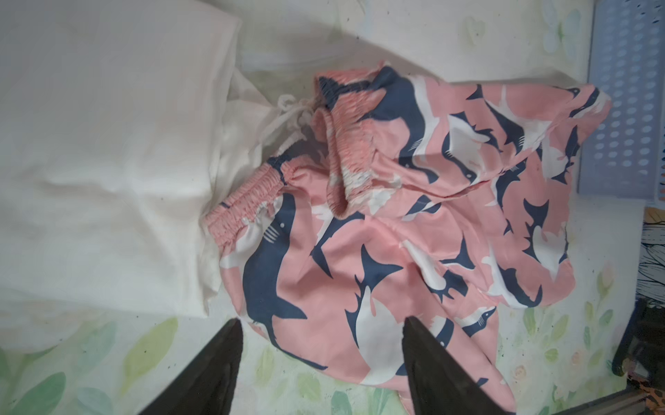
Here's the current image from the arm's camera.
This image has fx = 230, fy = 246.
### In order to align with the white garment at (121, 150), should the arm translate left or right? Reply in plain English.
Pretty sure it's left.

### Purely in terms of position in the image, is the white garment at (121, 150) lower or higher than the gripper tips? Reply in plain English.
The white garment at (121, 150) is higher in the image.

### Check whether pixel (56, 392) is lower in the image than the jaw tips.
Yes.

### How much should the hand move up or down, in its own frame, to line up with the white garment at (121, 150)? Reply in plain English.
Just 1.7 inches up.

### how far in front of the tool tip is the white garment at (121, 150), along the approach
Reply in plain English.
Around 4.1 inches forward.

